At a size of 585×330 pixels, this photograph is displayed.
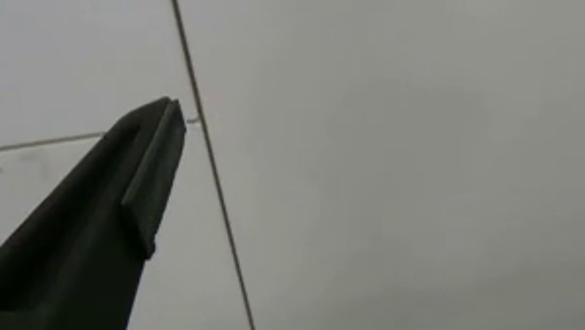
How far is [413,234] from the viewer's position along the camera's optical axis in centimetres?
39.4

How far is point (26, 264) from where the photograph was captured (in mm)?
94

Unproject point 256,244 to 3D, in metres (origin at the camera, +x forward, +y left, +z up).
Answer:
(0.386, 0.020, -0.047)

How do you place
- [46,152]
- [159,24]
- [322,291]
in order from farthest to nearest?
[322,291], [46,152], [159,24]

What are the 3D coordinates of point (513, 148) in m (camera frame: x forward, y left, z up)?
(0.356, -0.127, 0.009)

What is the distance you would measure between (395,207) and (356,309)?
0.313ft

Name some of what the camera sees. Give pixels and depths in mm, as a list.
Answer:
- closed cabinet door (481, 89): 327 mm

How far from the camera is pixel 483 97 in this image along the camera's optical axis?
330 mm

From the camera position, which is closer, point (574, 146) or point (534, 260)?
point (574, 146)

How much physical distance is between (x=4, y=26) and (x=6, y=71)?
0.89 inches

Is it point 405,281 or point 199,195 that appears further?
point 405,281

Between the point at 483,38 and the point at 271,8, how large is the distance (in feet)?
0.34

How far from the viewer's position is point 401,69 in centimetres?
31.6

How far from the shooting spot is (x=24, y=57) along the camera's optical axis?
300 millimetres

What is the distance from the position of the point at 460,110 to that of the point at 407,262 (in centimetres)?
11.9

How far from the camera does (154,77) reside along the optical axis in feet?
1.02

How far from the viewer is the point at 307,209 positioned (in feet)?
1.22

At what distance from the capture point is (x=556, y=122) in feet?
1.14
